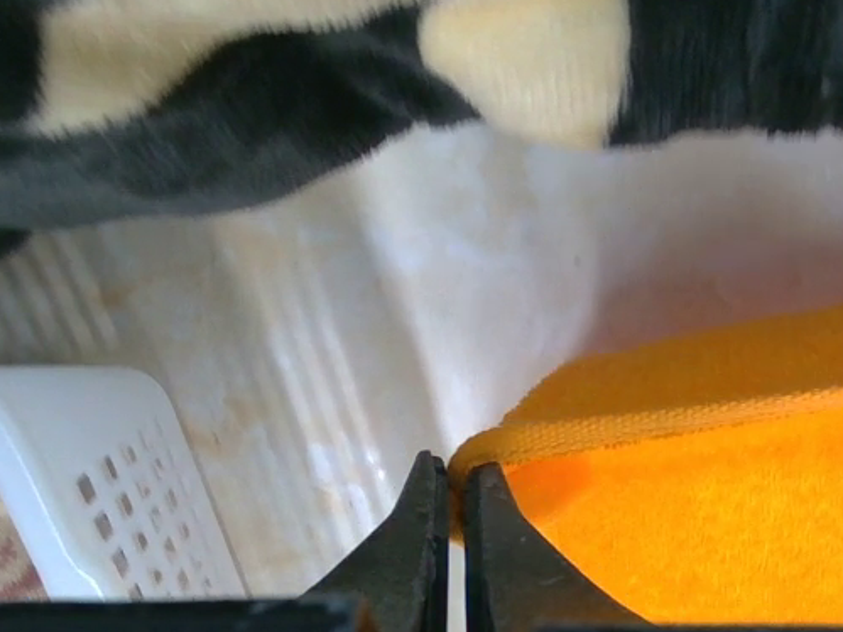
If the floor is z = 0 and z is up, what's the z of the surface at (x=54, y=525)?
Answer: It's 10.4 cm up.
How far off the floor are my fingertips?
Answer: The tips are 8.2 cm up.
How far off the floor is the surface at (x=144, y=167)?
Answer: It's 8.3 cm up.
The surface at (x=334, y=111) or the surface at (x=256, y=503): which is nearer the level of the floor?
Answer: It's the surface at (x=256, y=503).
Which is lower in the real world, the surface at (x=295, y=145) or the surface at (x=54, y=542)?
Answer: It's the surface at (x=295, y=145).
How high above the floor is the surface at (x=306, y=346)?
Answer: It's 0.0 cm up.
